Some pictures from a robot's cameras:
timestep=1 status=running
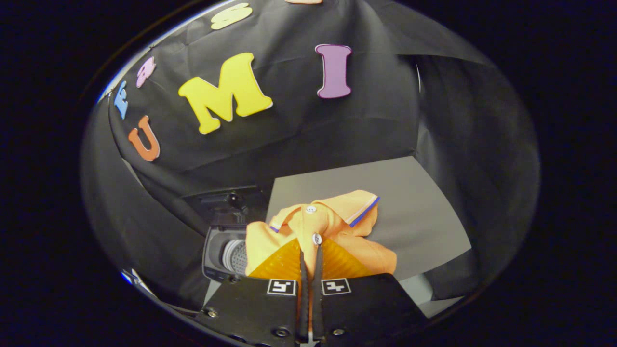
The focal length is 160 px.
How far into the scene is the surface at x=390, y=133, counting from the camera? around 63.2 cm
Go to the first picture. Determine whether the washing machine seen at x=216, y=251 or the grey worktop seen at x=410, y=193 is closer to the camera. the grey worktop
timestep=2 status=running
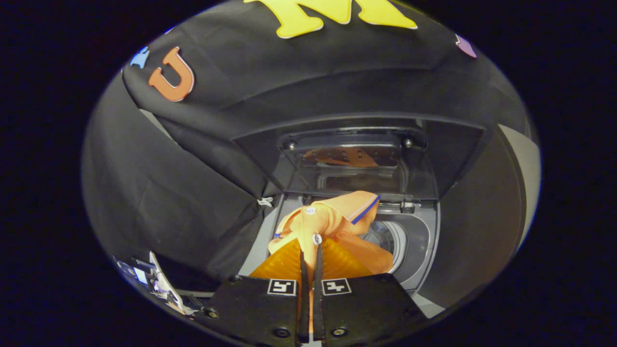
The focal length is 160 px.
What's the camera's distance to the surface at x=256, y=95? around 42.9 cm
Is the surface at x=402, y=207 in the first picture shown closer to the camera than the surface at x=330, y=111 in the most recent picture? yes
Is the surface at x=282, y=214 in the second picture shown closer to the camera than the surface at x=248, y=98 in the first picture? yes
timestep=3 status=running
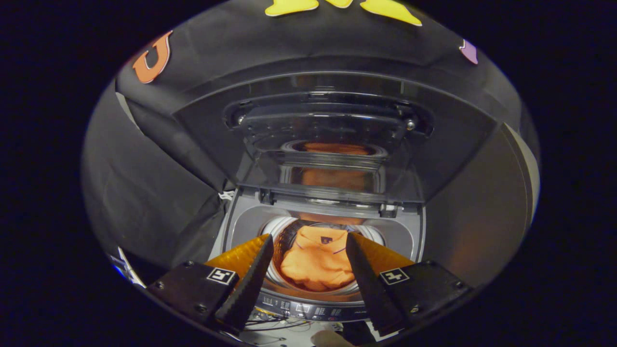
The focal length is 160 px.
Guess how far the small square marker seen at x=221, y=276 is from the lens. around 6.0 cm
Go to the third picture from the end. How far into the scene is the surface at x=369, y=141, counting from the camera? around 68.3 cm
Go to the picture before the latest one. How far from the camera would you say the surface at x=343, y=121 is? around 16.6 cm
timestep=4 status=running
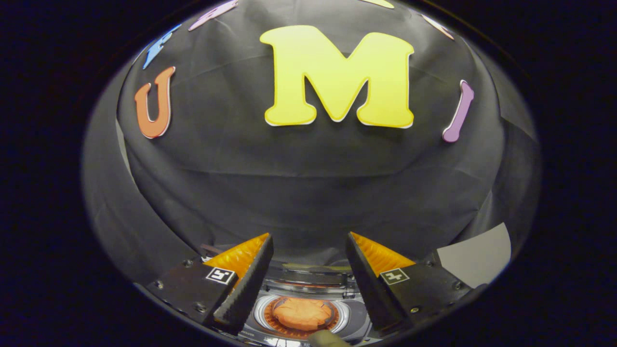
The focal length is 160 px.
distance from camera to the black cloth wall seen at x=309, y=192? around 47.6 cm
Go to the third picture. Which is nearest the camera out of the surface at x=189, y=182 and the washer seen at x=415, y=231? the washer seen at x=415, y=231
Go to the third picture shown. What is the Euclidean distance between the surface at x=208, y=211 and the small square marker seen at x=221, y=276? around 105.6 cm
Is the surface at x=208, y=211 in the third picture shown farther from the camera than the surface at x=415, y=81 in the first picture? yes
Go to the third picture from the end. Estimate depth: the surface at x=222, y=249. around 92.7 cm
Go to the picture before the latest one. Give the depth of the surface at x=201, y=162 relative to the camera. around 69.5 cm
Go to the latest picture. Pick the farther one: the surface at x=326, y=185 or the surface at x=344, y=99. the surface at x=326, y=185
